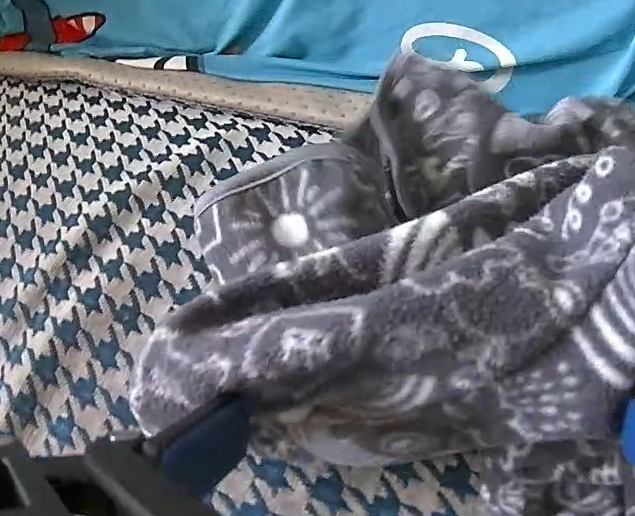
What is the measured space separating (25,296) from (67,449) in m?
0.09

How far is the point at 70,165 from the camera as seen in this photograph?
352 millimetres

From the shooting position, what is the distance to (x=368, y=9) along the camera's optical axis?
0.36m

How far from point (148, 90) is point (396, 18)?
17.9 cm

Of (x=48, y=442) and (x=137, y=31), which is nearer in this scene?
(x=48, y=442)

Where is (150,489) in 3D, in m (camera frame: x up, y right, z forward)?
(-0.034, -0.027, 0.080)

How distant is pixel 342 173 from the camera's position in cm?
24.3

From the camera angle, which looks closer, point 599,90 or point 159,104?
point 599,90

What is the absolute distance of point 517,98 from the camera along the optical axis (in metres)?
0.35

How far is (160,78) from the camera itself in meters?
0.39

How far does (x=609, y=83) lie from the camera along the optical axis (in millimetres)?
319

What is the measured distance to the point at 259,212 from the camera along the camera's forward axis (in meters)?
0.24

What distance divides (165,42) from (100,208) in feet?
0.55

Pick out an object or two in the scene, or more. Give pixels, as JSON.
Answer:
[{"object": "grey fleece garment", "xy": [543, 290]}]

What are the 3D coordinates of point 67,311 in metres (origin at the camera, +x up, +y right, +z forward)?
(-0.026, -0.130, 0.275)

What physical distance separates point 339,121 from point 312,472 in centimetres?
22.2

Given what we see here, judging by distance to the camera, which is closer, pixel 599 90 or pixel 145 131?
pixel 599 90

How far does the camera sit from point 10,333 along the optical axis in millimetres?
269
